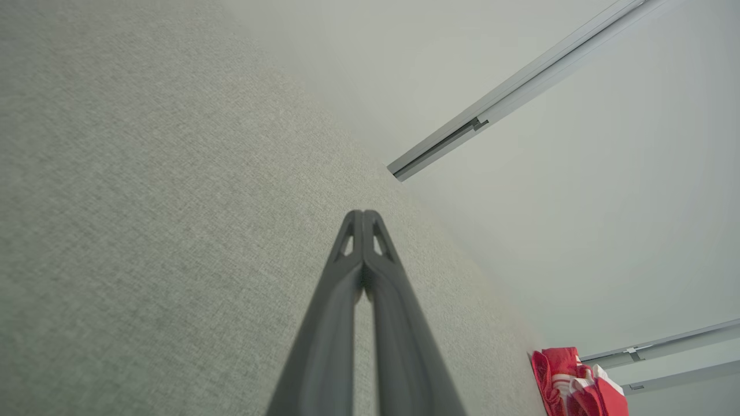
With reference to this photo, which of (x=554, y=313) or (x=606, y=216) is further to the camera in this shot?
(x=554, y=313)

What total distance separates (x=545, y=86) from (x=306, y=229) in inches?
24.06

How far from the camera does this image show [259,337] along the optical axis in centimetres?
16.6

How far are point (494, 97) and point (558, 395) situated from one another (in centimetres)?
55.8

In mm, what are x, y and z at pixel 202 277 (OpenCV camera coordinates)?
(-95, 44, 160)

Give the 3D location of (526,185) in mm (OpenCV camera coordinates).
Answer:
(401, -36, 710)

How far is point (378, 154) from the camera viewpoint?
28.99 inches

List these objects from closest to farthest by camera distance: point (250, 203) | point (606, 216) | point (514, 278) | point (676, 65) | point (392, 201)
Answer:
point (250, 203) < point (392, 201) < point (676, 65) < point (606, 216) < point (514, 278)

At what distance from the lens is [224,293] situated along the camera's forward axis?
164 mm

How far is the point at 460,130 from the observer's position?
68.3cm

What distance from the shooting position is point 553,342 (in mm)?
1009

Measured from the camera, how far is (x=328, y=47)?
2.022 feet

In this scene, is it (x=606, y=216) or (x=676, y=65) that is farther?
(x=606, y=216)

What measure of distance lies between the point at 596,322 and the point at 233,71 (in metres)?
1.23

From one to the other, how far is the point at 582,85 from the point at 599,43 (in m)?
0.08

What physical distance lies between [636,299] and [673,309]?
0.415ft

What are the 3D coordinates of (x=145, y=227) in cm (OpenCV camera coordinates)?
(-12.2, 1.5, 15.1)

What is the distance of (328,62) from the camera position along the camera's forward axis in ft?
2.08

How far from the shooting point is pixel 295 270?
0.21 metres

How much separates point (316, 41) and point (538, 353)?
2.402 feet

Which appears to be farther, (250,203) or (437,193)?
(437,193)

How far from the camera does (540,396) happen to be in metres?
0.41

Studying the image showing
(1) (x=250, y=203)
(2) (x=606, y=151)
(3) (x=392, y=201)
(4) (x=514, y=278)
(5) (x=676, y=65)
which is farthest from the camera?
(4) (x=514, y=278)
